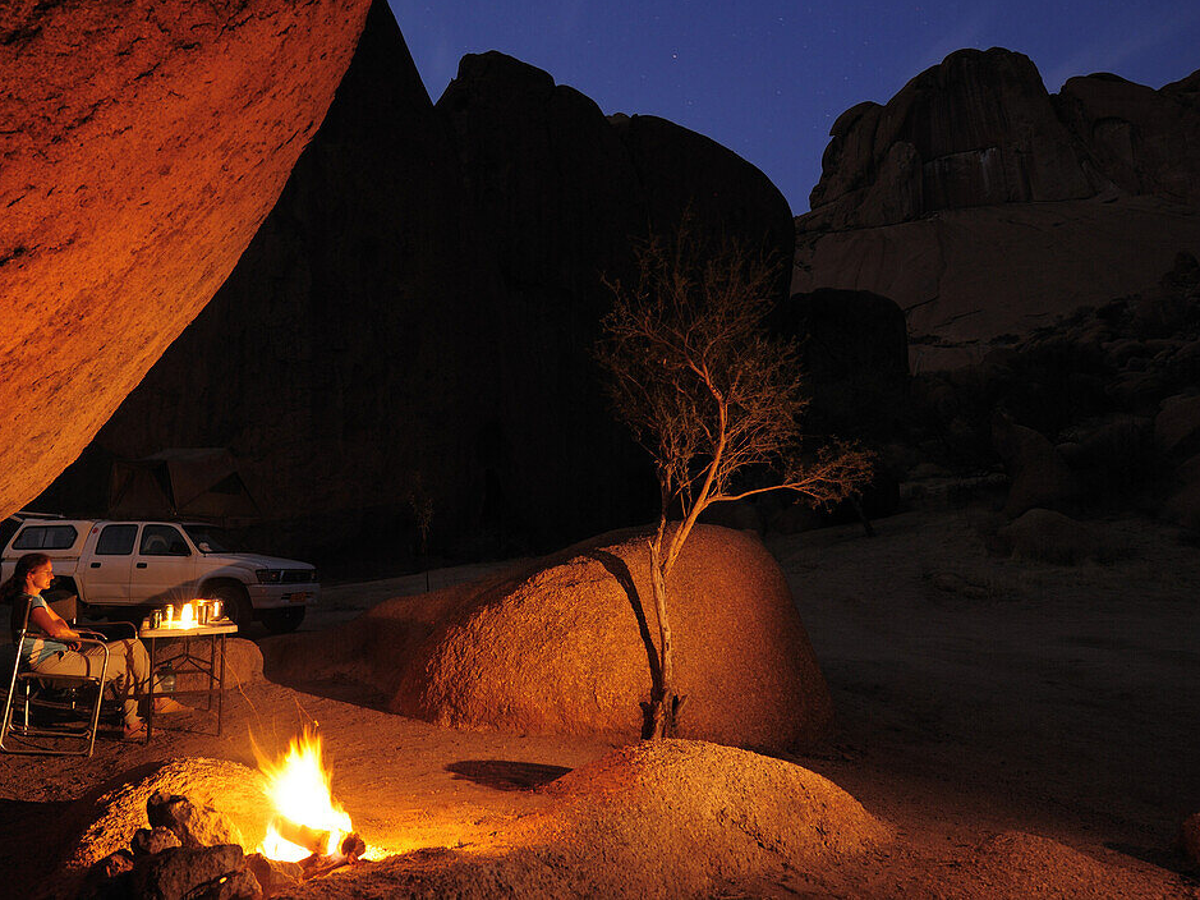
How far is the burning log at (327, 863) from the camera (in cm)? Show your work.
Endpoints: (301, 877), (365, 843)
Real size ≈ 33.6 cm
Apparent size = sqrt((365 - 301)^2 + (877 - 843)^2) = 72 px
Focal length ≈ 790 px
Distance from the camera = focal length * real size / apparent size = 790 * 33.6 / 72 = 368.7 cm
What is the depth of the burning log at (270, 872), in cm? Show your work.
Endpoints: (248, 868), (302, 868)
Real size ≈ 22.0 cm
Apparent size = 302 - 248 = 54 px
Distance from the camera = focal length * real size / apparent size = 790 * 22.0 / 54 = 321.9 cm
